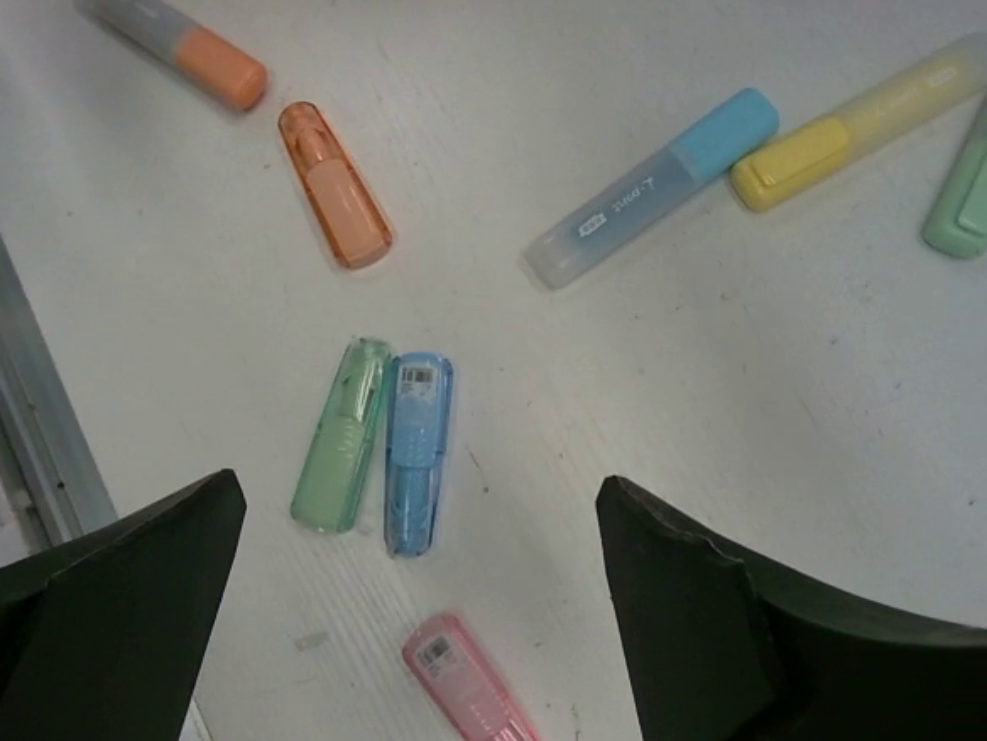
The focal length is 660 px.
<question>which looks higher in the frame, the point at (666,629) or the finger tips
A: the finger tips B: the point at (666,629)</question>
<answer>A</answer>
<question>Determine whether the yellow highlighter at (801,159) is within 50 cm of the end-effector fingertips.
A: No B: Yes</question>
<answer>B</answer>
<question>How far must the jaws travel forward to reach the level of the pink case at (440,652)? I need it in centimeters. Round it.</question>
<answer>1 cm.</answer>
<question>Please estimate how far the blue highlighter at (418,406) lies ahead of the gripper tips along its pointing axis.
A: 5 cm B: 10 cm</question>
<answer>B</answer>
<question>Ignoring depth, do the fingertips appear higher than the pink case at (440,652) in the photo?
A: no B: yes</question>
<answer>B</answer>
